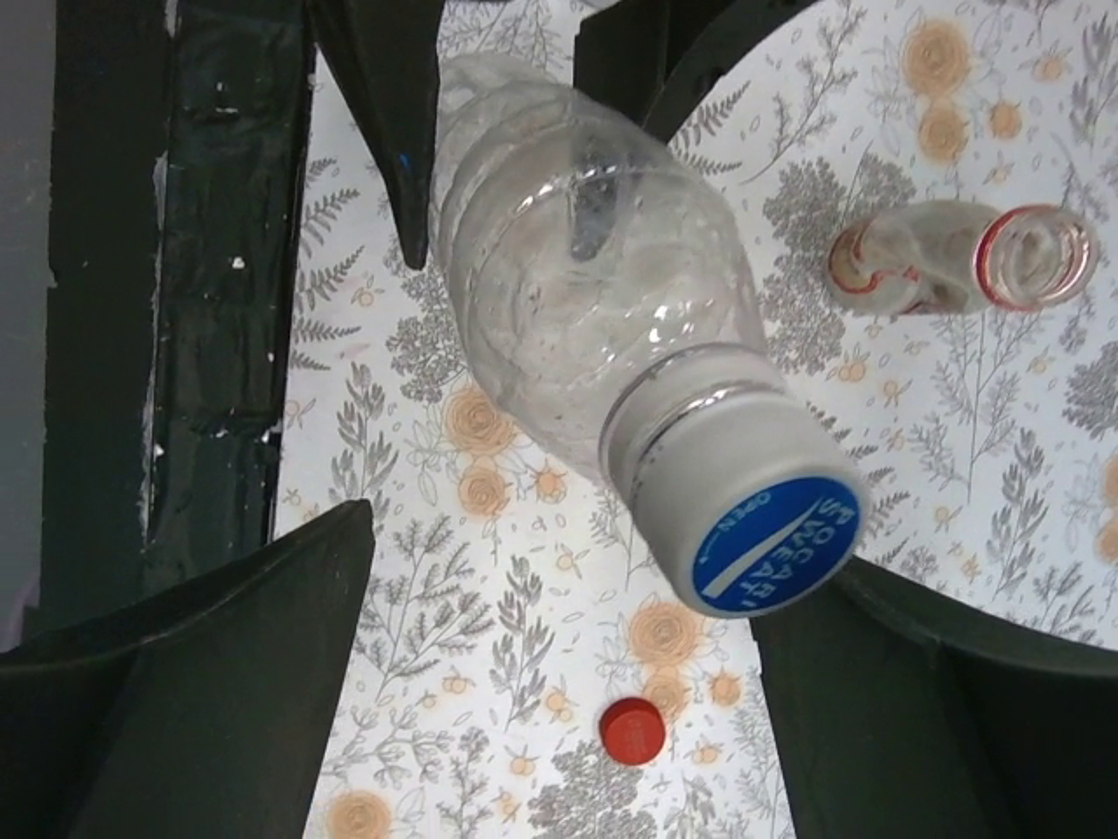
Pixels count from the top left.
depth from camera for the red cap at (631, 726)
Maybe 414 mm.
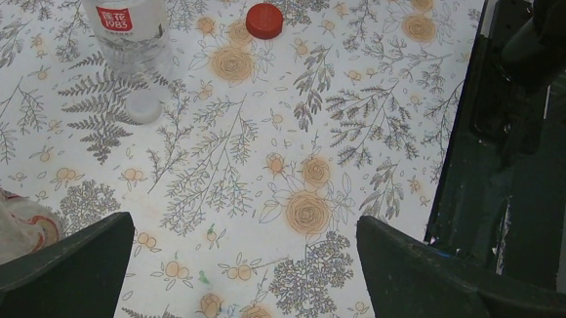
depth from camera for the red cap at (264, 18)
Maybe 406 mm.
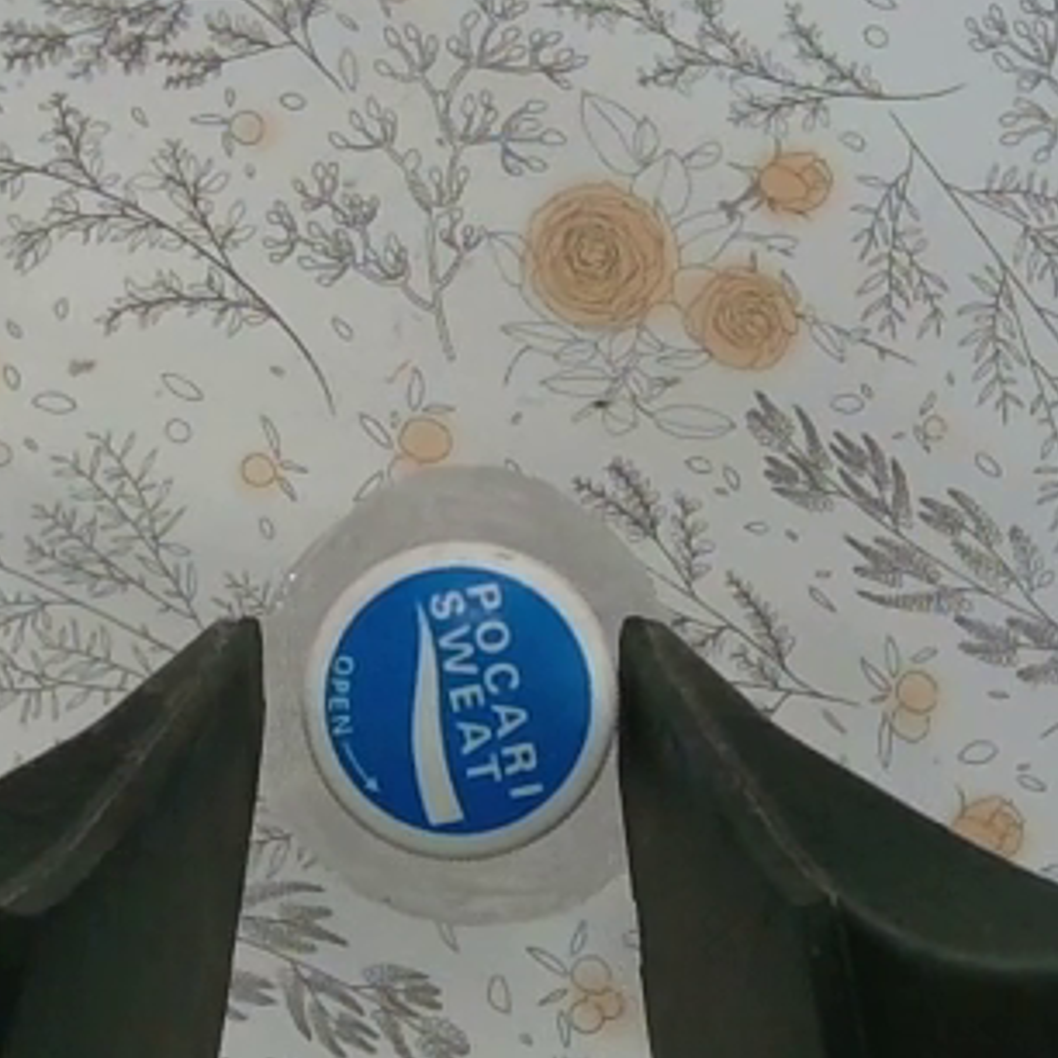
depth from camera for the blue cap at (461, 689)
Maybe 134 mm.
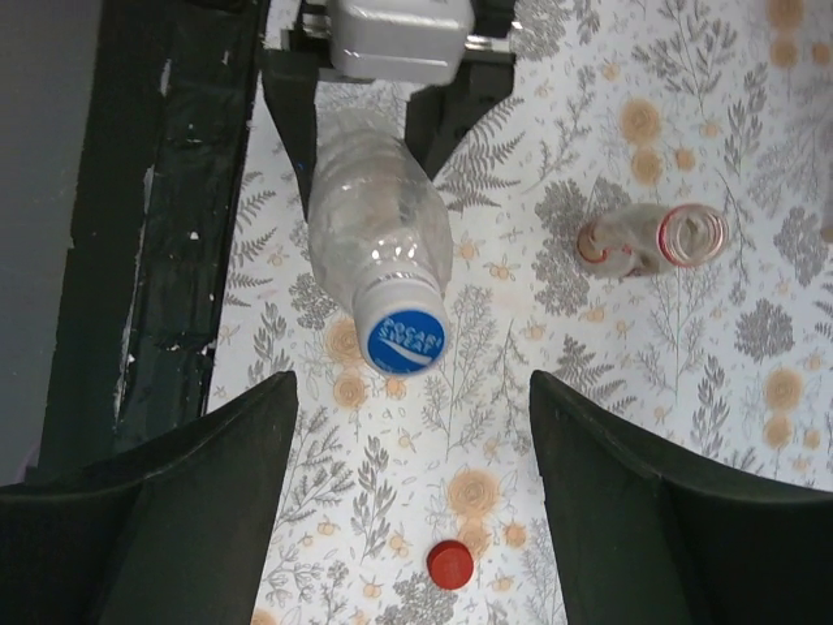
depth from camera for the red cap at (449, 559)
Maybe 439 mm.
